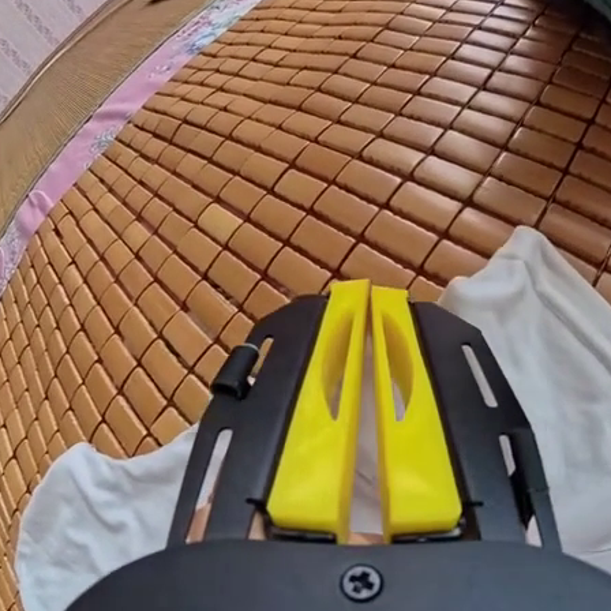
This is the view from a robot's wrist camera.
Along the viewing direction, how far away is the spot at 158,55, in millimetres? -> around 513 millimeters
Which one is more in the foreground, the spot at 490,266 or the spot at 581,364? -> the spot at 581,364
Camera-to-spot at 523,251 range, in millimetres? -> around 173 millimeters
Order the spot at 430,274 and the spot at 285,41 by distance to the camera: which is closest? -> the spot at 430,274
